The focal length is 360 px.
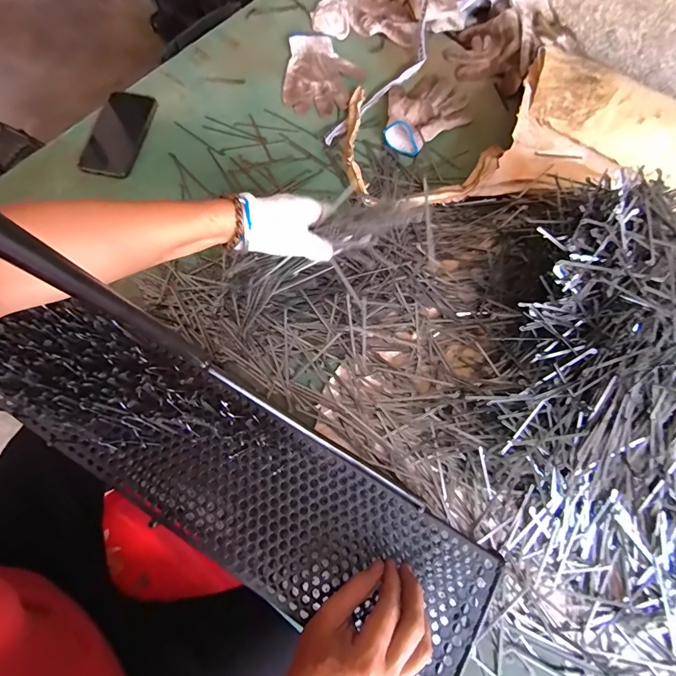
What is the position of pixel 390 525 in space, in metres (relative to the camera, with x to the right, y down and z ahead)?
(0.052, 0.183, 0.351)

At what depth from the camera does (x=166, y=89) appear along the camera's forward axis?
2.035 feet

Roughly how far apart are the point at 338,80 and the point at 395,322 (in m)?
0.469

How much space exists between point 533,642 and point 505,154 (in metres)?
0.636

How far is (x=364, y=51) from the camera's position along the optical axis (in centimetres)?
68.1

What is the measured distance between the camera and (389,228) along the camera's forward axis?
0.545 meters

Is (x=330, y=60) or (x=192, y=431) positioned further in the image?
(x=330, y=60)

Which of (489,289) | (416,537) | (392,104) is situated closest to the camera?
(416,537)

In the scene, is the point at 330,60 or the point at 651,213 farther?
the point at 330,60

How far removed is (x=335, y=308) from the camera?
50.2 cm

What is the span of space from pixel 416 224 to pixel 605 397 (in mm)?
344

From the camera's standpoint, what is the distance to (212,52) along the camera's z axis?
0.668 metres

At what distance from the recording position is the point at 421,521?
351 mm

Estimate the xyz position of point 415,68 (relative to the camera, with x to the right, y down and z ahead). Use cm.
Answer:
(14.3, -49.7, 66.1)

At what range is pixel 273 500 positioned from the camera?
13.75 inches

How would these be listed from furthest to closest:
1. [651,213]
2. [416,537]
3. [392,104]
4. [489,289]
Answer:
[392,104]
[489,289]
[651,213]
[416,537]

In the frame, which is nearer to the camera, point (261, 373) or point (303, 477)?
point (303, 477)

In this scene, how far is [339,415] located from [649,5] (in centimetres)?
88.6

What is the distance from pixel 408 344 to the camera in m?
0.497

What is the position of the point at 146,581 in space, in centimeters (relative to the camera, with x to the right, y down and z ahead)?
(-27.0, 34.4, 50.7)

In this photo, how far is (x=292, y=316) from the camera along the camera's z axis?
1.651 ft

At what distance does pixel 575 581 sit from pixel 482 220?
0.494 meters

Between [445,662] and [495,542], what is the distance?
146 millimetres
